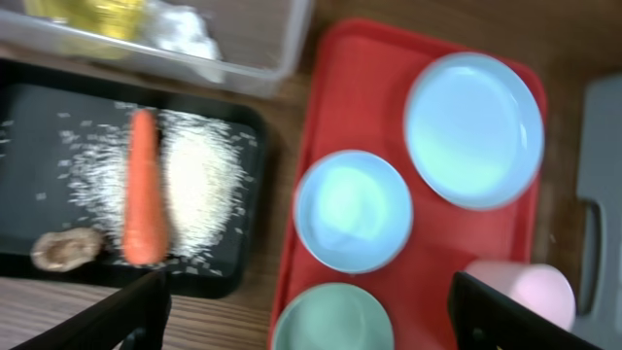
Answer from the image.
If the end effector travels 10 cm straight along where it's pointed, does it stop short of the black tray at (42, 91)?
Yes

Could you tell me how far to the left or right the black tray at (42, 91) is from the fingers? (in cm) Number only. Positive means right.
-26.9

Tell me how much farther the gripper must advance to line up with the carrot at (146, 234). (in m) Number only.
0.161

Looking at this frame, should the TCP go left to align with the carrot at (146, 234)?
Yes

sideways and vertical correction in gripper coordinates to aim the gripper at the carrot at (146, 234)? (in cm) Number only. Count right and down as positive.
[-14.9, 10.1]

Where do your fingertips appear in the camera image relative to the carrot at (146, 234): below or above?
Below

